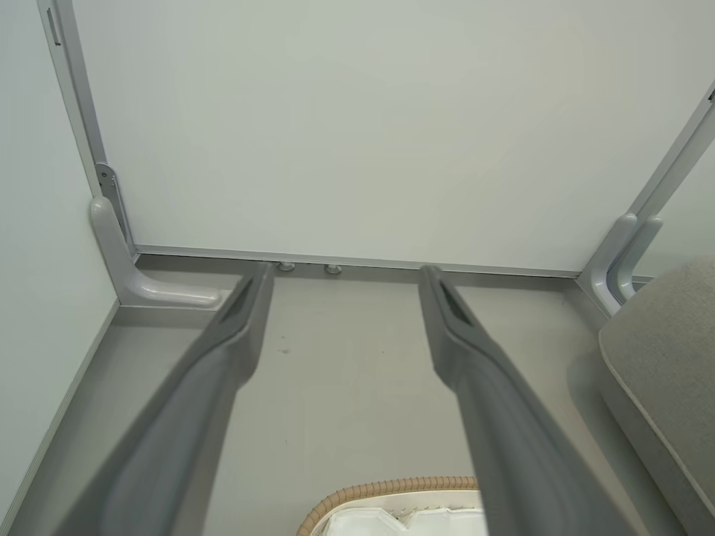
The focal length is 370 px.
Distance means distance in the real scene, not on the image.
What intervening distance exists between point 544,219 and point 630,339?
266 millimetres

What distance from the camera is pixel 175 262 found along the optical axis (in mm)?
723

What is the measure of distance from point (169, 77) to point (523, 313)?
0.793 meters

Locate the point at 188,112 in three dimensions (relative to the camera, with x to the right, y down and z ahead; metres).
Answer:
(-0.241, -0.225, 0.497)

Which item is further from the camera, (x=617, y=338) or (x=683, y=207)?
(x=683, y=207)

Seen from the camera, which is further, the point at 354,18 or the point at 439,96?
the point at 439,96

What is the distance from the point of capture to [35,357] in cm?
35.3

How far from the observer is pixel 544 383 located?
0.674m

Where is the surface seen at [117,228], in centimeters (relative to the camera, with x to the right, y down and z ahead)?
(-32.8, -5.4, 47.2)

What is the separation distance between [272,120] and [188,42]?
145 millimetres

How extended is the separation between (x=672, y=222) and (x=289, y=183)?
79.4cm

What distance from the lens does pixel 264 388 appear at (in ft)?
1.849

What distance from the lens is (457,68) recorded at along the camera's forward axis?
50.9 centimetres

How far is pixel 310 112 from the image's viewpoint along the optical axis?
20.58 inches

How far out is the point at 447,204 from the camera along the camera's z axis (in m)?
0.665

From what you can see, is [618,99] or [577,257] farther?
[577,257]

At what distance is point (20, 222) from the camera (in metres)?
0.315

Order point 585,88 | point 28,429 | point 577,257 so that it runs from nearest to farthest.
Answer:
point 28,429
point 585,88
point 577,257

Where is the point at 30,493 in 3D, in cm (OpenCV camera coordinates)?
(-39.1, 27.3, 39.9)

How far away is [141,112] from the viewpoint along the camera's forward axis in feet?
1.596

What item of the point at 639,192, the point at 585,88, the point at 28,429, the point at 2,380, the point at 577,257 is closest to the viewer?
the point at 2,380

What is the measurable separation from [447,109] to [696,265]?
401 millimetres

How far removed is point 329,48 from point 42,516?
67.6 cm
